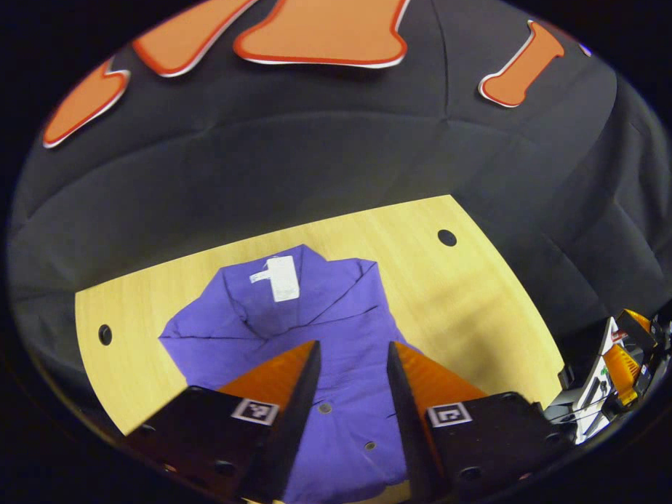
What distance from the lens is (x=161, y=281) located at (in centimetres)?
41.5

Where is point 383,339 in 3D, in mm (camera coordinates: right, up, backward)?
(82, -176, -379)

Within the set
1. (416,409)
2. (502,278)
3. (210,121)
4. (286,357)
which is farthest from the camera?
(502,278)

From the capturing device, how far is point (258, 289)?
420 mm

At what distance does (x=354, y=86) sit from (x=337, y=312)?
0.403 metres

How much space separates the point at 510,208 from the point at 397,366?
749mm

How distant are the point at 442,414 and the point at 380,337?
34.4 cm

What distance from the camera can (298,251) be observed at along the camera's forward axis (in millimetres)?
470

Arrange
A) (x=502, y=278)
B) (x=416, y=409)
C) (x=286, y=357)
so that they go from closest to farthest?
(x=416, y=409), (x=286, y=357), (x=502, y=278)

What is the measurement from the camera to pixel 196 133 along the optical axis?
0.197m

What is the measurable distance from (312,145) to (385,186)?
232mm

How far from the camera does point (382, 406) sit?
30.2cm

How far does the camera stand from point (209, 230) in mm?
393

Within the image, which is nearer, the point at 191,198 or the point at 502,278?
the point at 191,198

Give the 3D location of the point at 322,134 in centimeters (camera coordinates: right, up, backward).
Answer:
(-2.2, 18.8, -29.1)

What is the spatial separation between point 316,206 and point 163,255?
1.156 ft

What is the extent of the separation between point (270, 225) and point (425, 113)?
381mm

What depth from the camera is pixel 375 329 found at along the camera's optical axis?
0.390 m

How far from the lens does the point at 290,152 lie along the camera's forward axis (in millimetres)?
298

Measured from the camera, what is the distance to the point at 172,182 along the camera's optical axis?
0.245 meters

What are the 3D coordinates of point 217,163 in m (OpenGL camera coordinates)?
(-0.158, 0.132, -0.258)

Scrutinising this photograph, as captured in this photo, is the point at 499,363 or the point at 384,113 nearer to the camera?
the point at 384,113

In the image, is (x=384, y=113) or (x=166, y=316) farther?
(x=166, y=316)
